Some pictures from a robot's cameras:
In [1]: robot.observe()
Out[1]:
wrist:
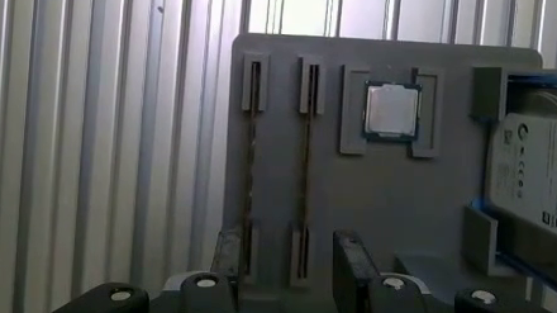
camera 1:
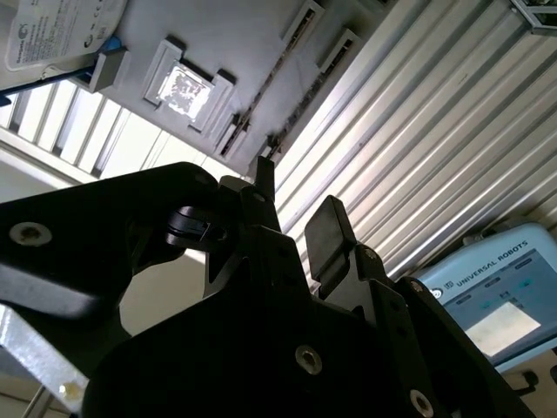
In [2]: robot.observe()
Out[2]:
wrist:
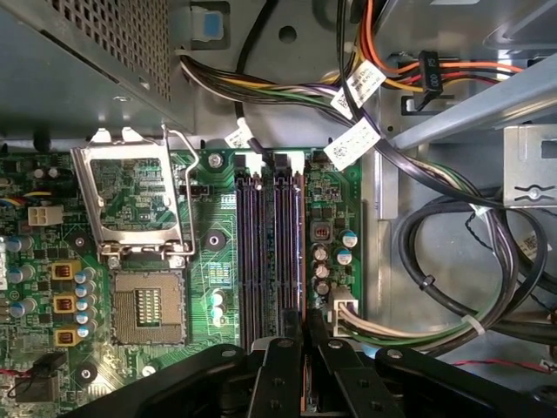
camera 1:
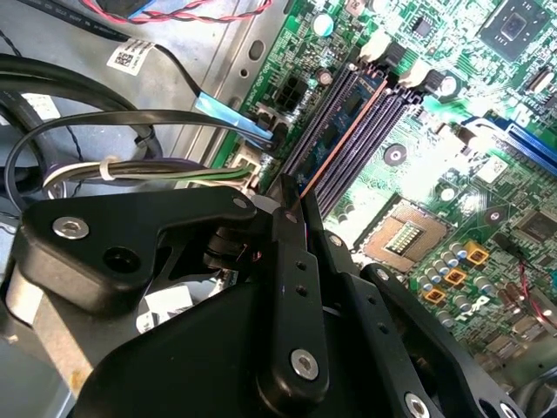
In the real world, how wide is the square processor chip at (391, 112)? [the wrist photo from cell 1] roughly 33 mm
